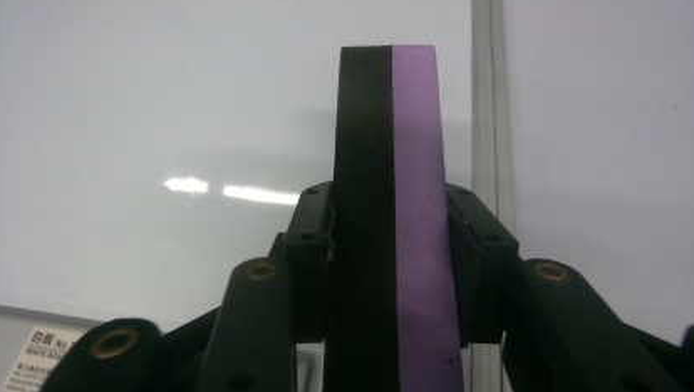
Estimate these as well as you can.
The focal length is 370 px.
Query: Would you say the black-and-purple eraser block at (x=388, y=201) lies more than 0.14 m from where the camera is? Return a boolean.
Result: False
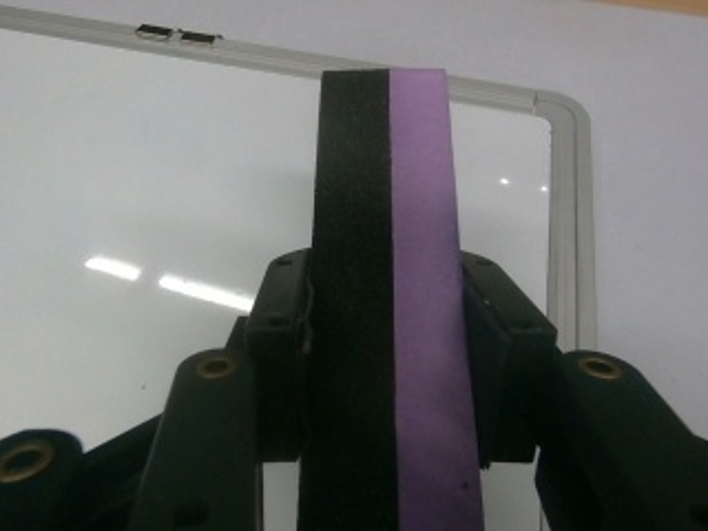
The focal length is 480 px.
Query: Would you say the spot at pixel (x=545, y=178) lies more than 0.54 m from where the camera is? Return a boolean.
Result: False
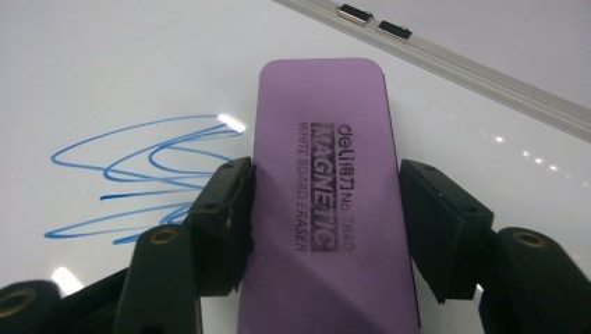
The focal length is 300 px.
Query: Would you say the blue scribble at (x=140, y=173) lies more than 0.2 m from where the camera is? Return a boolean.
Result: False
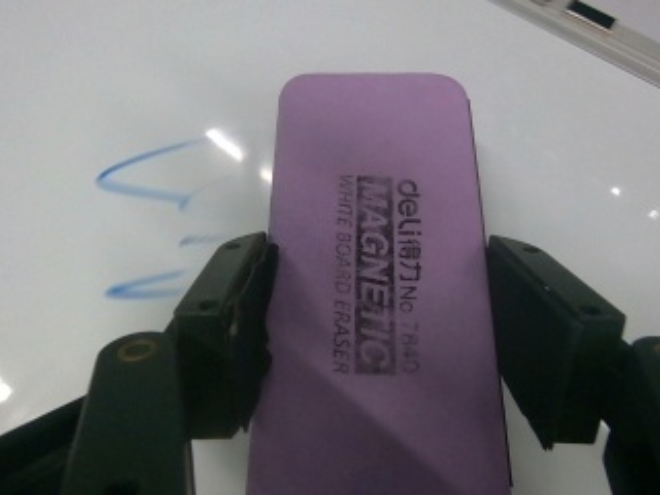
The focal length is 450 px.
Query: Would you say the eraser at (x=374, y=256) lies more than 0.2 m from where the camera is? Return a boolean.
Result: False
